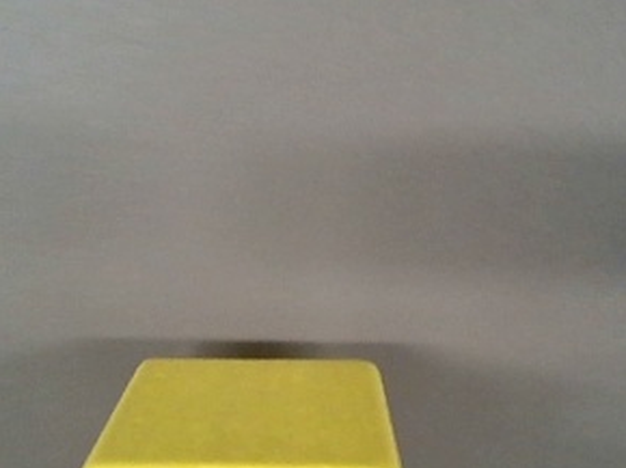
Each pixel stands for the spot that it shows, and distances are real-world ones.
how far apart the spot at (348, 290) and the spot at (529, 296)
It comes to 4 centimeters.
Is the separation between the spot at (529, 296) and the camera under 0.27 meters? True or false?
true
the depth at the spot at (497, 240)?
Maybe 20 centimeters.
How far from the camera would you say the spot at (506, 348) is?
Approximately 20 centimeters.
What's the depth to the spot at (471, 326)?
Roughly 20 centimeters from the viewpoint.
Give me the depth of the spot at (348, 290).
The depth is 20 centimeters.
